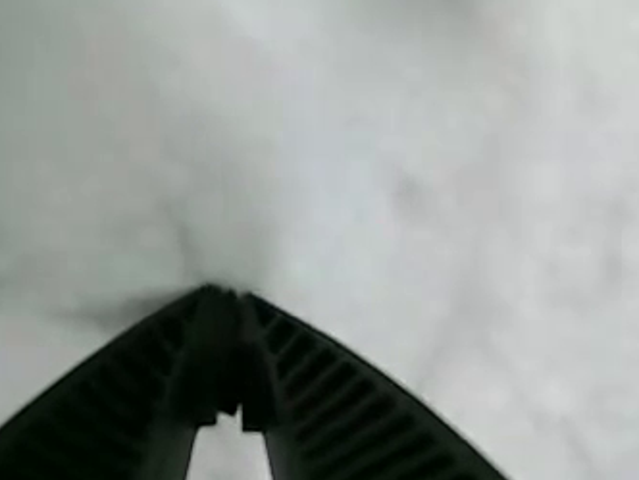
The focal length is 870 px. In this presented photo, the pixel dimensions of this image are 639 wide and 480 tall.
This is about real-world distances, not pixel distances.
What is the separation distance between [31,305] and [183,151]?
3.6cm

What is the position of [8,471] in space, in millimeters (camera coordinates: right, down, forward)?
(-33, 25, 93)

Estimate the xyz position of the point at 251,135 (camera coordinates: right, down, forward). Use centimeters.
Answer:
(-1.1, -1.6, 13.7)

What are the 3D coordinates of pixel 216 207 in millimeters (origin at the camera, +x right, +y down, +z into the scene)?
(-17, -5, 141)

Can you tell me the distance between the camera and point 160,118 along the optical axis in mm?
133

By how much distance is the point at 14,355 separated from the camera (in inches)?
5.71

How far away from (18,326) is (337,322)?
55 mm

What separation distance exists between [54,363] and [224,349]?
0.04 m

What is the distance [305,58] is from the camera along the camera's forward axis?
0.435 feet

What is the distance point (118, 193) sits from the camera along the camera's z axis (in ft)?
0.45

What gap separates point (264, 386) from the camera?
0.11 m

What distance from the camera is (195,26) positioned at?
0.13m

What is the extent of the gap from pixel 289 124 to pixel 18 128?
1.65 inches

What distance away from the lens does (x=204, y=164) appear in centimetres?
13.8

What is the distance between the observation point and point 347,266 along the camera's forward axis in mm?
151

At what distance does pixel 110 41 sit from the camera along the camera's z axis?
12.7cm

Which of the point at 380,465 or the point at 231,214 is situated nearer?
the point at 380,465

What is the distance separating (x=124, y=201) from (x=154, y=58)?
2.4 centimetres

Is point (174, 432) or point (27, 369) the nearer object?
point (174, 432)

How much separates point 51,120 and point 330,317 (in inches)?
2.31
